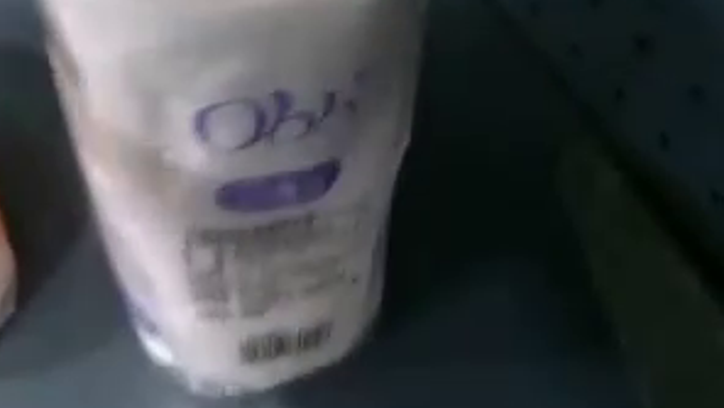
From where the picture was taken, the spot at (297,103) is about 14.8 cm away.
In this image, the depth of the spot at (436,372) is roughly 24.5 cm.
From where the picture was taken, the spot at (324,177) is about 16.9 cm away.
